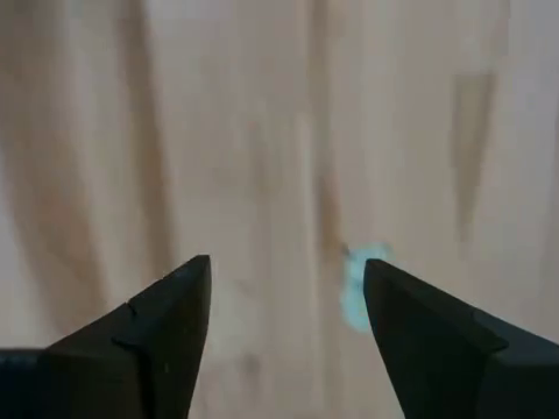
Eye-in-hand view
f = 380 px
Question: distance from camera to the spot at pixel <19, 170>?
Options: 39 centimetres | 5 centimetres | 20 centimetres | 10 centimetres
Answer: 20 centimetres

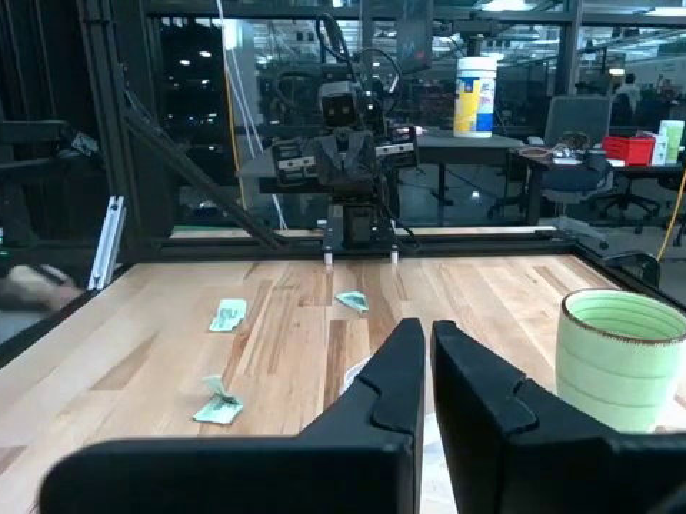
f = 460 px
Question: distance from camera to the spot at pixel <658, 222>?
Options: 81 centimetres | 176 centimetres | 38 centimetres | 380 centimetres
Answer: 380 centimetres

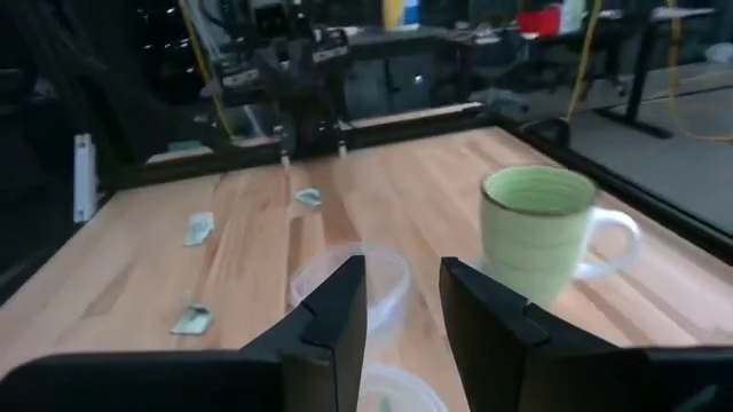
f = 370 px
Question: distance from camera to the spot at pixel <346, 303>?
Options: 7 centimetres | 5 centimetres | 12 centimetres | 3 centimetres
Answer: 7 centimetres

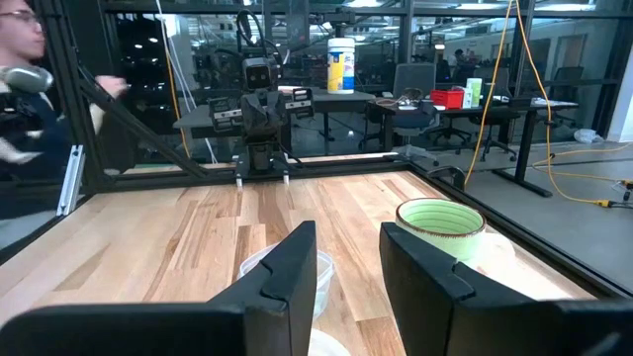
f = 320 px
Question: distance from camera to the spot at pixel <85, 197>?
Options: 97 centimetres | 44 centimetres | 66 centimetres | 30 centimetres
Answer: 66 centimetres

